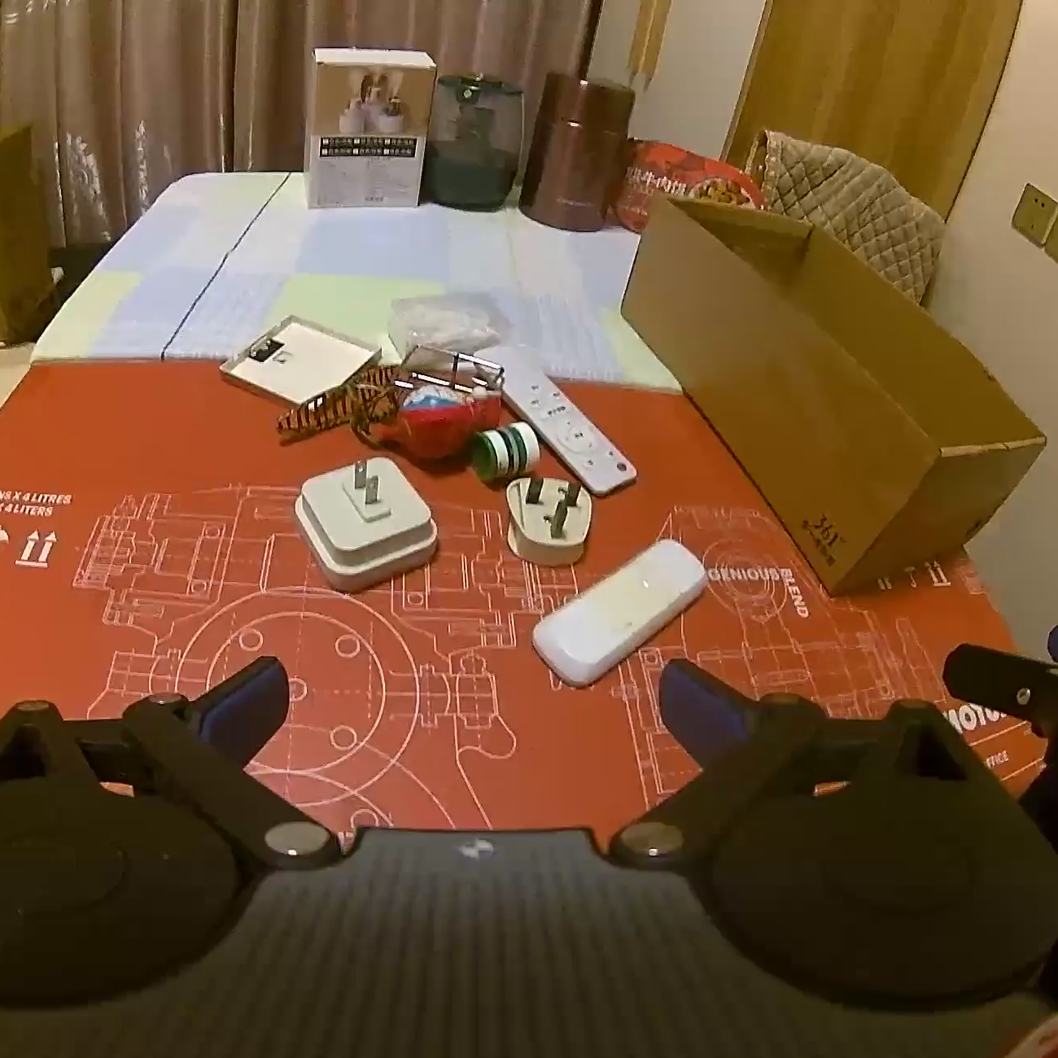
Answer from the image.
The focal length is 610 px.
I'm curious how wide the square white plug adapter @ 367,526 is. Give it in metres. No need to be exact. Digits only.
0.06
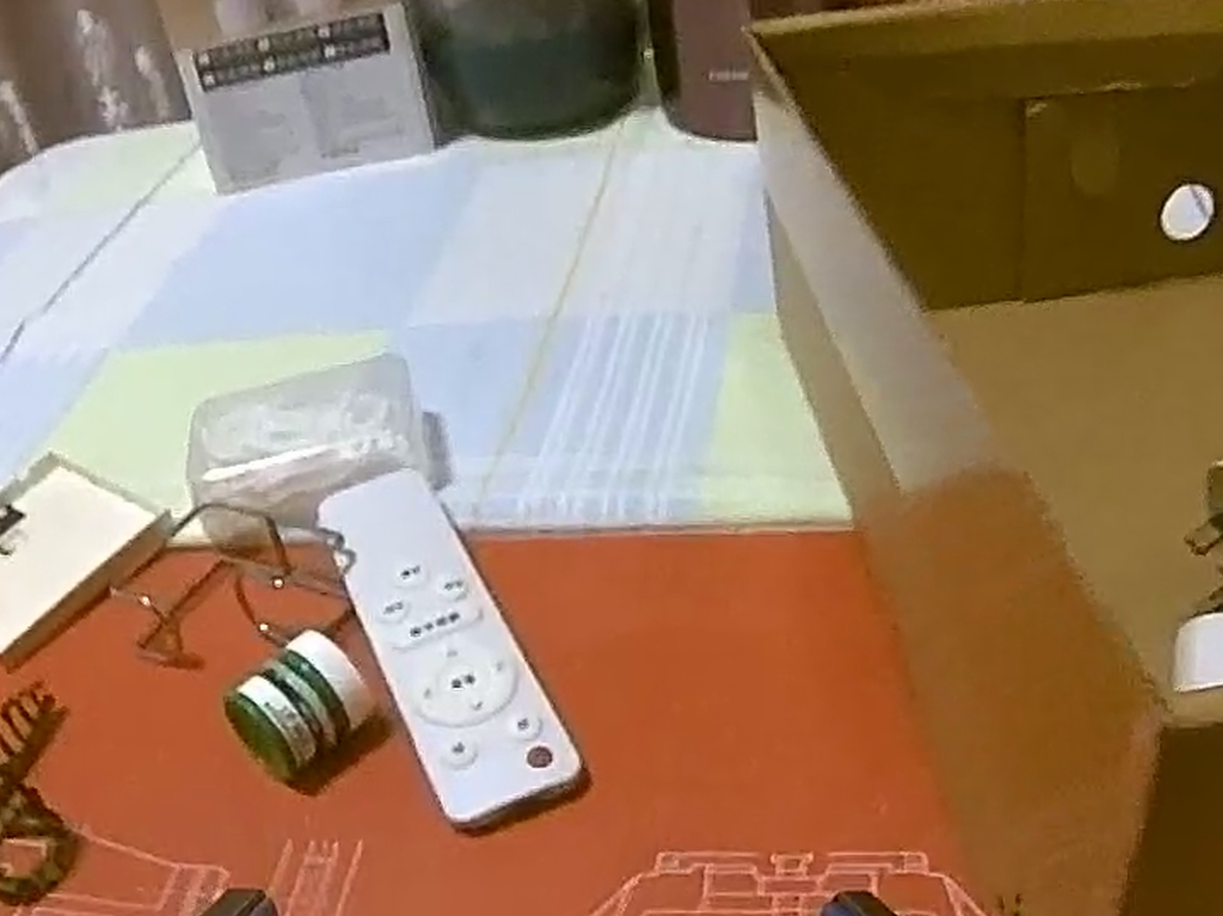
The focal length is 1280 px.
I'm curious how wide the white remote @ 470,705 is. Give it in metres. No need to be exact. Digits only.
0.04
